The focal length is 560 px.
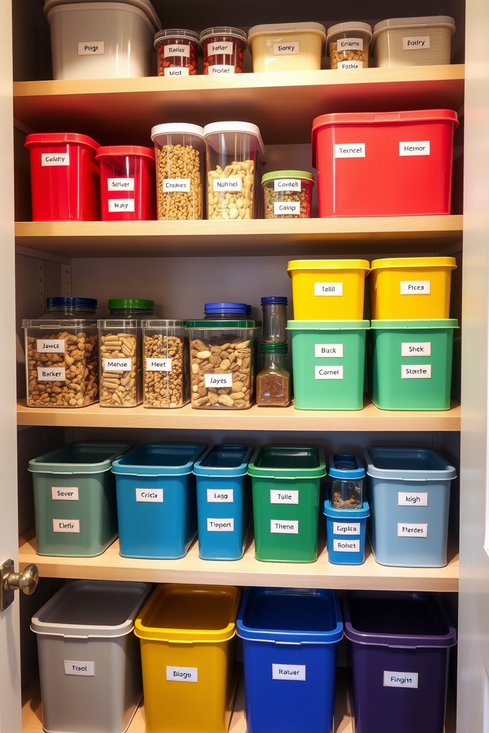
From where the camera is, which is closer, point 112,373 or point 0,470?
point 0,470

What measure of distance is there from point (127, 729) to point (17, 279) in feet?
4.17

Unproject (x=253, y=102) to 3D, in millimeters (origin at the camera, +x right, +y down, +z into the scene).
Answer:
(23, -678, 1424)

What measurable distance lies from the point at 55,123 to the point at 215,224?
2.00ft

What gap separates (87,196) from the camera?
147 centimetres

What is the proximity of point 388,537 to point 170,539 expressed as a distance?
56 cm

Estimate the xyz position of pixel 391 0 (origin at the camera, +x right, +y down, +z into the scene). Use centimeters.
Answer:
(42, -106, 160)

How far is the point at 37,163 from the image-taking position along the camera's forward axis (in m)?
1.45

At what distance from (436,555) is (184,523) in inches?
25.6

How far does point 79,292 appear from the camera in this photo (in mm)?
1874

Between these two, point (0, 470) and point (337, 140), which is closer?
point (0, 470)

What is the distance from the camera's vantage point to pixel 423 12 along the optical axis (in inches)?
65.3

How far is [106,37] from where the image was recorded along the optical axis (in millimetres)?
1423

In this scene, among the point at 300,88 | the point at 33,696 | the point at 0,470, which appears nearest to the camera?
the point at 0,470

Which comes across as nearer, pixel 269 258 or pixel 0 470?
pixel 0 470

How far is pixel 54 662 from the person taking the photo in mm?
1471

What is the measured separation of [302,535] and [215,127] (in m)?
1.05

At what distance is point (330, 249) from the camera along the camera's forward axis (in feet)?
5.44

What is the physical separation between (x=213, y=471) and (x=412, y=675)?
72 cm

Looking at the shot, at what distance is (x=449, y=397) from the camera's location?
138cm

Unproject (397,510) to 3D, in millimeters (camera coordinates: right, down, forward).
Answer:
(386, 365, 1405)

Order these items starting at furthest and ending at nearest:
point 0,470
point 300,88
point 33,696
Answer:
point 33,696, point 300,88, point 0,470

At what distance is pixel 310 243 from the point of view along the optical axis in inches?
60.3
